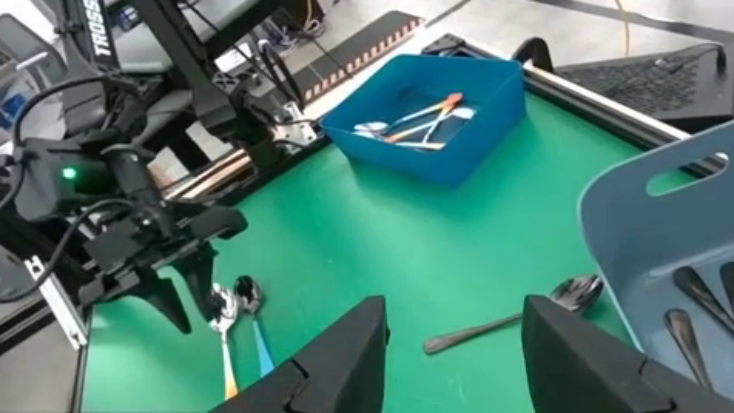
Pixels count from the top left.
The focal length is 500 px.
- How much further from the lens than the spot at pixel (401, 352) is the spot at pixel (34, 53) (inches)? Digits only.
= 150
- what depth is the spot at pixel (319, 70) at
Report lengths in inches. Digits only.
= 136
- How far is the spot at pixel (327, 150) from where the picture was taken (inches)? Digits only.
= 33
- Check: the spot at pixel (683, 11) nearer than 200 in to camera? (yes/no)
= Yes.
